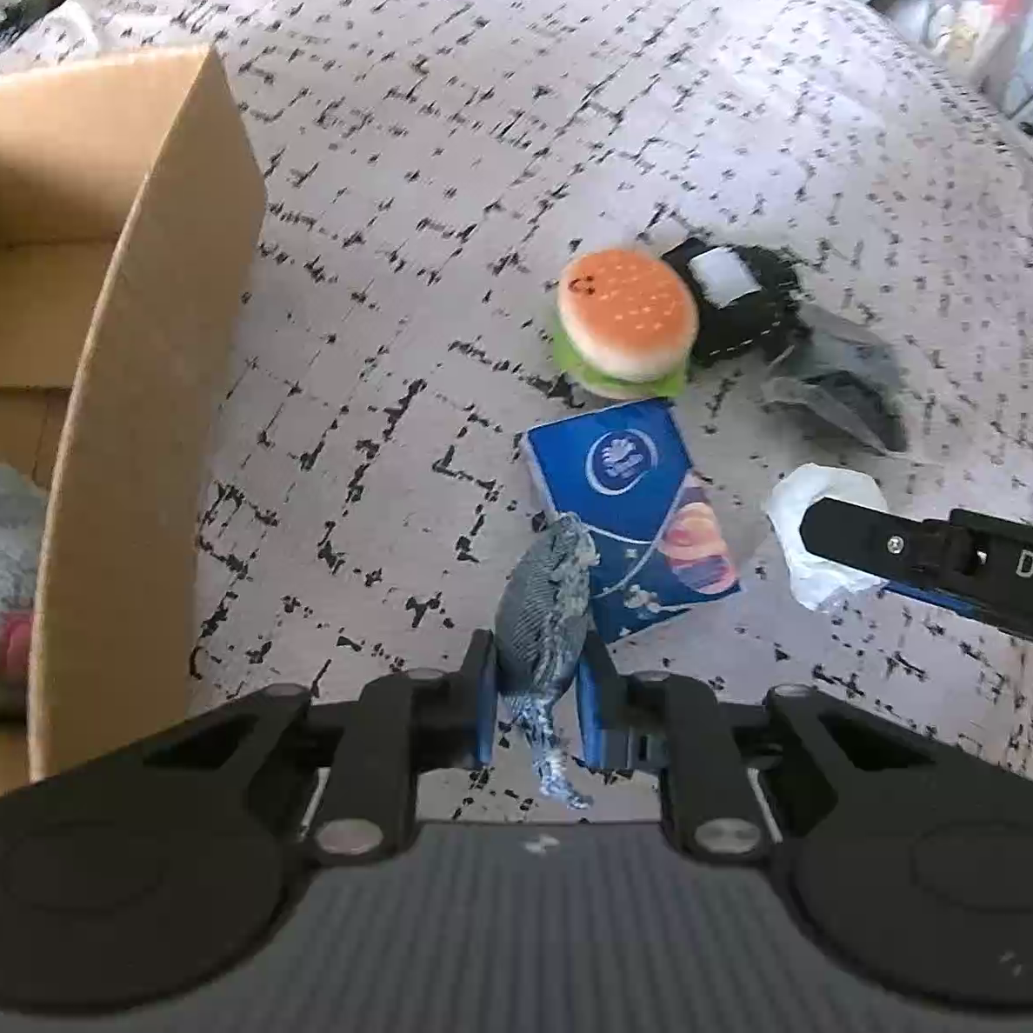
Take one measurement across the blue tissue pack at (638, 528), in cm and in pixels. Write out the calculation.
Real size: about 7.0 cm
Endpoints: (590, 412), (674, 616)
Size in the image = sqrt((674 - 590)^2 + (616 - 412)^2) = 221 px
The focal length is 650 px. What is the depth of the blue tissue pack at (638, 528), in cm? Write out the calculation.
Distance from the camera = focal length * real size / size in the image = 650 * 7.0 / 221 = 20.6 cm
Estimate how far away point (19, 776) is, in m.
0.113
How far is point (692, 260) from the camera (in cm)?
24.0
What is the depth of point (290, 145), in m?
0.247
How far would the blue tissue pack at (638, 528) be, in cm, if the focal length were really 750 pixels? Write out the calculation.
Distance from the camera = focal length * real size / size in the image = 750 * 7.0 / 221 = 23.8 cm
